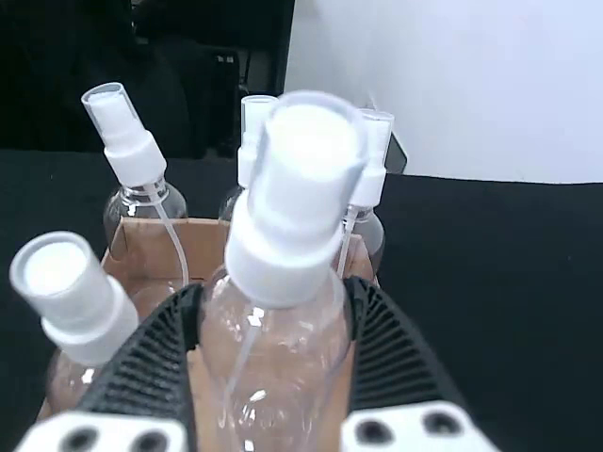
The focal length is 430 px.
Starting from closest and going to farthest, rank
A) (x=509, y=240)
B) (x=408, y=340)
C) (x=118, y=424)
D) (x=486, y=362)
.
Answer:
(x=118, y=424) → (x=408, y=340) → (x=486, y=362) → (x=509, y=240)

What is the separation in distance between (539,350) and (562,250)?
0.116 m

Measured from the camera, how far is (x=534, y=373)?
0.268 metres

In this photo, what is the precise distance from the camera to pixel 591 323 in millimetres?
302

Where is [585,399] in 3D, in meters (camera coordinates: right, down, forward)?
(0.175, 0.108, 0.258)

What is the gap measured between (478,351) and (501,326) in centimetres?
3.1

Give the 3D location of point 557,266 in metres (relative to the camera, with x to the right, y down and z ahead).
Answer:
(0.208, 0.036, 0.342)

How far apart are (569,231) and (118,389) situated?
400mm

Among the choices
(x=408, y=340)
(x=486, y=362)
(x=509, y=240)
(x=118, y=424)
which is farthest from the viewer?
(x=509, y=240)

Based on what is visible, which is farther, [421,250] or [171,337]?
[421,250]

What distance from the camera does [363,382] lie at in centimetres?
9.2

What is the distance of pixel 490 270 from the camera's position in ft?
1.088

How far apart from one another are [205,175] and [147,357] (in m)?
0.315

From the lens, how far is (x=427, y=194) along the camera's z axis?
395 mm

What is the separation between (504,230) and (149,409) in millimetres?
355

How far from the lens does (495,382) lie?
0.260m

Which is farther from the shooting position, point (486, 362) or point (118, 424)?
point (486, 362)

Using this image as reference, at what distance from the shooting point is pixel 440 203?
386mm

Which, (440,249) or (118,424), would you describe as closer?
(118,424)

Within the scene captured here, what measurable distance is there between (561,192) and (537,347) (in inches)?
7.73

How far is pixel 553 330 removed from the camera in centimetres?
29.4

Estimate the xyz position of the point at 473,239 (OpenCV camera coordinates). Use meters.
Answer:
(0.147, 0.015, 0.356)

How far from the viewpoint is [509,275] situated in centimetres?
33.0
